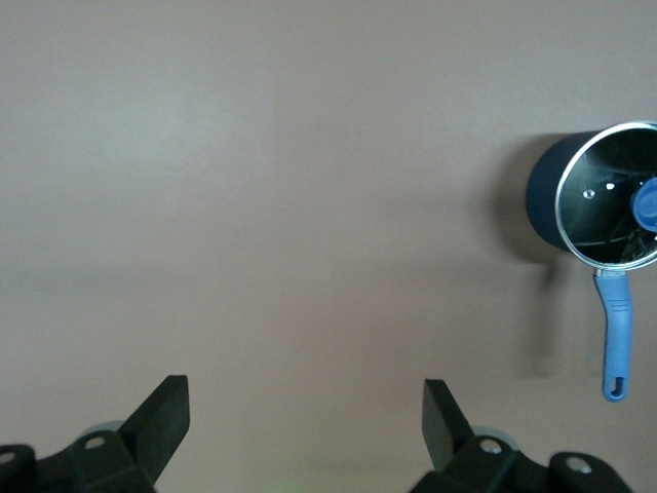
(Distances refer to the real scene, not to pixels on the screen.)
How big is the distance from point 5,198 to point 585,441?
91.7 centimetres

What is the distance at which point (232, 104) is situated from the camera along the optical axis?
19.87 inches

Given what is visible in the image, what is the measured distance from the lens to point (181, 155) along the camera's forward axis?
0.516 meters

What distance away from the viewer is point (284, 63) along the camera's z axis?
496 mm

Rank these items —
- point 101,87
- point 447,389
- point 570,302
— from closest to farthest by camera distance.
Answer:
point 447,389 → point 101,87 → point 570,302

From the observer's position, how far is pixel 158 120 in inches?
19.95

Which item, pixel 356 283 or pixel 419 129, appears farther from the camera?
pixel 356 283

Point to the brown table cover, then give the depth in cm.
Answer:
(257, 205), 53.3 cm

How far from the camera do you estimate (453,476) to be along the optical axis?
0.090 m

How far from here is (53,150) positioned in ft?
1.676

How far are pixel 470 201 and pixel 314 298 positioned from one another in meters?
0.252

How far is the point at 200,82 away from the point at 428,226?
35.0cm

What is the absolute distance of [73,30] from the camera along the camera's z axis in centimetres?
48.2

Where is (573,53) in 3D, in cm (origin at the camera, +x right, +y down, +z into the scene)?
(30.8, -25.1, 50.3)

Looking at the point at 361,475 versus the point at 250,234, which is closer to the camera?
the point at 250,234

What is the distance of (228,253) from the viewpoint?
54.5cm

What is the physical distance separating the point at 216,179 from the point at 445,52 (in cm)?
33.5

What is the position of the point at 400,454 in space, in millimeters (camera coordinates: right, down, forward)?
(108, 319, 620)
